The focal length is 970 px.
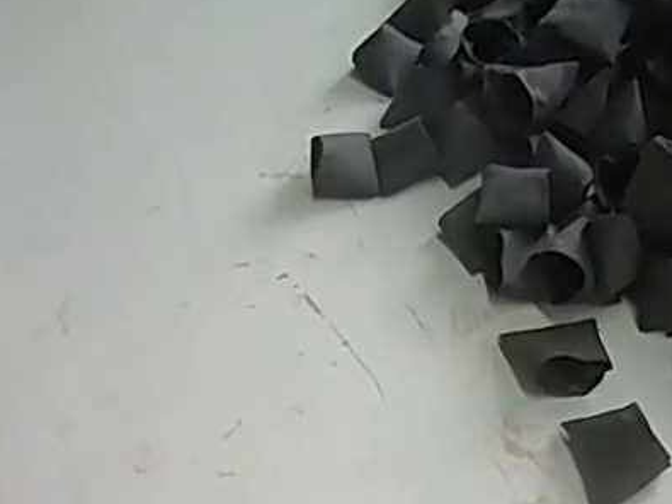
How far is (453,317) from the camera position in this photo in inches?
18.72

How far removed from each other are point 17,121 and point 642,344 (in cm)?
42.6

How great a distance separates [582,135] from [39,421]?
312 mm

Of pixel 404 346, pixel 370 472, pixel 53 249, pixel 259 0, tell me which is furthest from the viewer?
pixel 259 0

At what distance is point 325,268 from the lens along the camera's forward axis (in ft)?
1.65

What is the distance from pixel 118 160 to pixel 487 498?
0.979 feet

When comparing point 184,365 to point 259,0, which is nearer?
point 184,365

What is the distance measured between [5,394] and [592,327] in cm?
28.1

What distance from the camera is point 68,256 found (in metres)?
0.52

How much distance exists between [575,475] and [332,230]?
184 millimetres

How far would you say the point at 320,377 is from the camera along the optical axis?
0.46m

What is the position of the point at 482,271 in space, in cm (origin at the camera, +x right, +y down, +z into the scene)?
(7.4, 1.0, 48.9)

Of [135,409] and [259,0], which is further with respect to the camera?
[259,0]

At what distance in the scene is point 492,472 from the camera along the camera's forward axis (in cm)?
41.8

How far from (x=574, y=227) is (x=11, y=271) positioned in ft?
0.96

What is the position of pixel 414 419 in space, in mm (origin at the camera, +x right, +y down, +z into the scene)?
(35, 76, 438)

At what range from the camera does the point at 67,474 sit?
16.95 inches

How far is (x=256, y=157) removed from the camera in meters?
0.56

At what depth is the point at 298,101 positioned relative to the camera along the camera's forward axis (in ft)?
1.96

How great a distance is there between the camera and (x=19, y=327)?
0.49m

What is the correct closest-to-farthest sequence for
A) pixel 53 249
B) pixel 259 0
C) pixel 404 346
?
pixel 404 346 < pixel 53 249 < pixel 259 0

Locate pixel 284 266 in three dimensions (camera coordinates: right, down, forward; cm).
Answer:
(-2.7, 0.8, 50.5)
